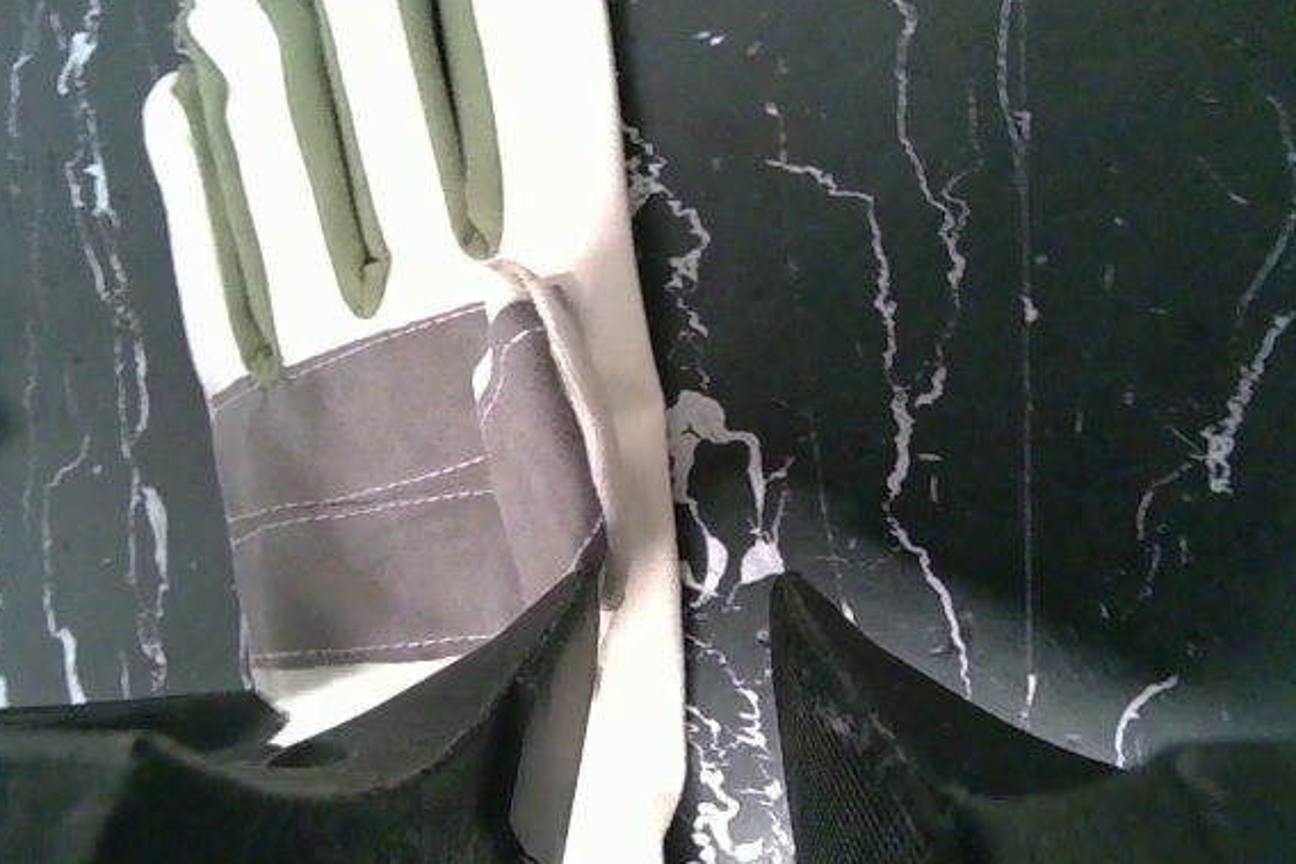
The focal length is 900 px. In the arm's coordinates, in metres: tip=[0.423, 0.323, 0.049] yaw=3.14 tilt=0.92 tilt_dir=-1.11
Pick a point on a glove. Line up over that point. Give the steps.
Glove: pixel (395, 219)
Where the gripper would land: (757, 568)
Gap right in the picture ≈ -0.078 m
Gap up in the picture ≈ 0.071 m
Picture right, in the arm's axes = (cos(yaw), sin(yaw)) = (cos(3.14), sin(3.14)) = (-1.000, 0.002)
Picture up, in the arm's axes = (-sin(yaw), cos(yaw)) = (-0.002, -1.000)
Move = gap right * picture right + gap up * picture up = -0.078 * (-1.000, 0.002) + 0.071 * (-0.002, -1.000) = (0.078, -0.071) m
New position = tip + move = (0.423, 0.323) + (0.078, -0.071) = (0.501, 0.252) m
Distance to move = sqrt(0.078^2 + (-0.071)^2) = 0.105 m
Lined up to begin with (within 0.02 m)? 0.105 >= 0.02, so no
